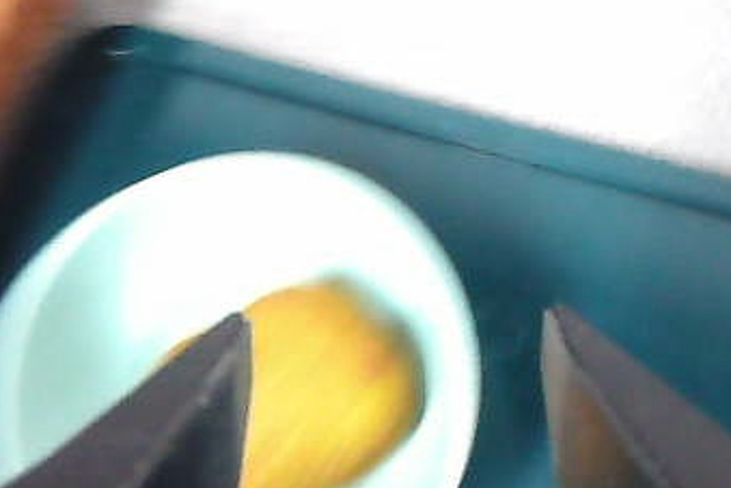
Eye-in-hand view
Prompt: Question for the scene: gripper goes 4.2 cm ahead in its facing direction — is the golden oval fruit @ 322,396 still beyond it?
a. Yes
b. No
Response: a

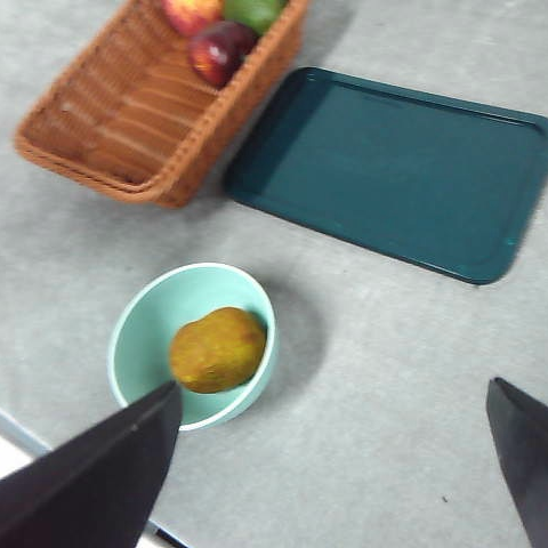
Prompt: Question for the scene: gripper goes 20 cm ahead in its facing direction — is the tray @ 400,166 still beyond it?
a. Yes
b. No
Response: a

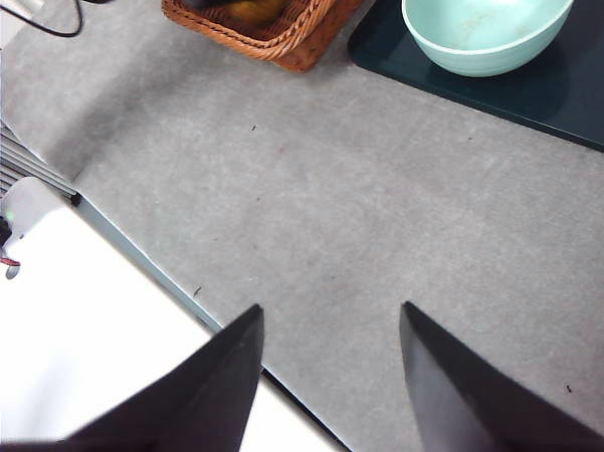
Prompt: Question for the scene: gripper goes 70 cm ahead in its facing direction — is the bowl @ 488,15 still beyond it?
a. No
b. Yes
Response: a

